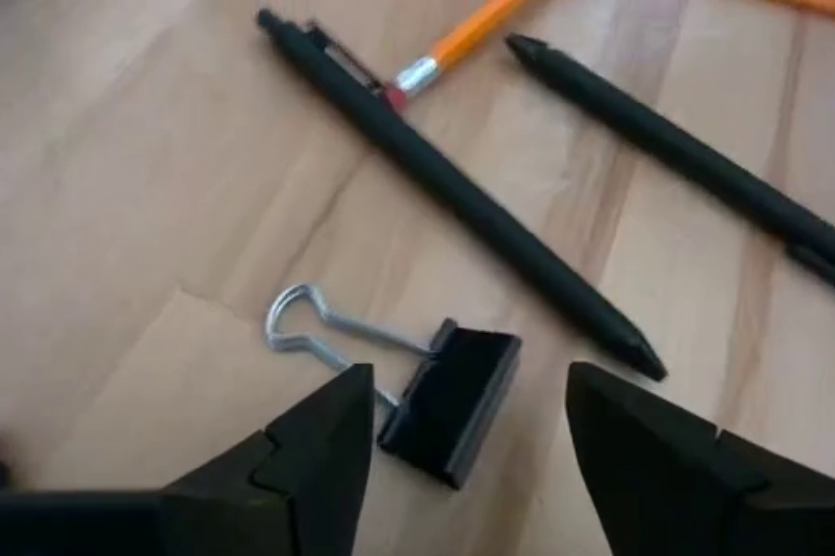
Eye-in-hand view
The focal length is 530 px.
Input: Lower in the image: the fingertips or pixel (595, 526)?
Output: Pixel (595, 526)
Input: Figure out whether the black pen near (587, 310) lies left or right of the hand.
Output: Right
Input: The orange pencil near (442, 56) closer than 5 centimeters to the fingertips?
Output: No
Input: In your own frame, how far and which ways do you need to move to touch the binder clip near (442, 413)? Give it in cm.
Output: Left by 0.5 centimeters, then down by 0.9 centimeters, then forward by 0.2 centimeters
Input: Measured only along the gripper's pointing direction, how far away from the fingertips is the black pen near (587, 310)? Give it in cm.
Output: Around 2.4 centimeters
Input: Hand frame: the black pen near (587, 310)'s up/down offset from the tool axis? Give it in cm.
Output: Up by 0.7 centimeters
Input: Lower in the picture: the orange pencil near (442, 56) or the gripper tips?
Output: The gripper tips
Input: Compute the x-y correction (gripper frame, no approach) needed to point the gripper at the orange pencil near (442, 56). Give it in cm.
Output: Left by 0.4 centimeters, then up by 6.7 centimeters
